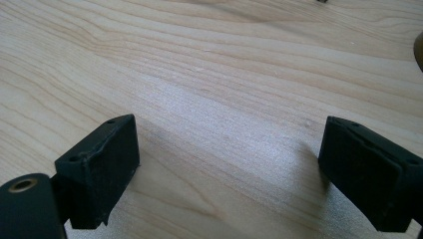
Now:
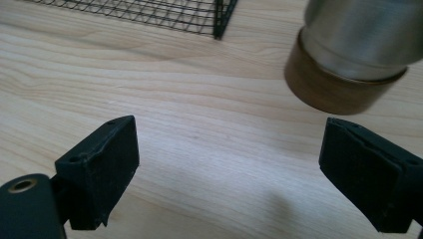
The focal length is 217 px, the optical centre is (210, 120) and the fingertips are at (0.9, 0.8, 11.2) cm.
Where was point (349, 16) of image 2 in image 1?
out of view
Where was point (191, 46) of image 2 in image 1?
[288, 7]
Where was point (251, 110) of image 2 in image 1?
[375, 98]
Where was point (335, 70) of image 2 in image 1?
out of view
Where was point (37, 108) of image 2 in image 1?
[113, 68]
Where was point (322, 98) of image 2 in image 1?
out of view
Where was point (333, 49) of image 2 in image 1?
out of view
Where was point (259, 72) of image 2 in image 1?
[381, 49]
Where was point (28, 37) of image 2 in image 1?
out of view
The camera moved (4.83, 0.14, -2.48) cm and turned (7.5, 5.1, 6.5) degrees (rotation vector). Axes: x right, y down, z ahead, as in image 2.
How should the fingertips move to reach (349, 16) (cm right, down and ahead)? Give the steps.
In image 1: out of view, so can't triangulate
Depth ≈ 10.3 cm
Right of the camera = (x − centre x) × depth ÷ focal length = (349 − 210) × 10.3 ÷ 217 = 6.6 cm
Down from the camera = (y − centre y) × depth ÷ focal length = (16 − 120) × 10.3 ÷ 217 = -4.9 cm
Offset = (right, down, depth) − fingertips = (6.6, -4.9, 10.3) − (0.9, 0.8, 11.2) = (5.7, -5.7, -0.9) cm
Would the fingertips close on that exact spot? no
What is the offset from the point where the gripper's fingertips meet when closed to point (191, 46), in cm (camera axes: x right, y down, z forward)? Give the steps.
In image 1: (288, 7)
Lens distortion: small
With the camera's turn undone = (288, 7) rotated by (-7.5, -5.1, -6.5) degrees = (253, 37)
Shift in x = 253 − 191 = 62 px
Pixels from centre = 253 − 210 = 43 px
Depth = (focal length × move right − pixels from centre × move ahead) ÷ shift = (217 × 4.83 − 43 × (-2.48)) ÷ 62 = (1048.11 − (-106.64)) ÷ 62 = 1154.75 ÷ 62 = 18.6 cm
Right of the camera = (x − centre x) × depth ÷ focal length = (191 − 210) × 18.6 ÷ 217 = -1.6 cm
Down from the camera = (y − centre y) × depth ÷ focal length = (46 − 120) × 18.6 ÷ 217 = -6.3 cm
Offset = (right, down, depth) − fingertips = (-1.6, -6.3, 18.6) − (0.9, 0.8, 11.2) = (-2.5, -7.1, 7.4) cm
Would the fingertips close on that exact spot? no
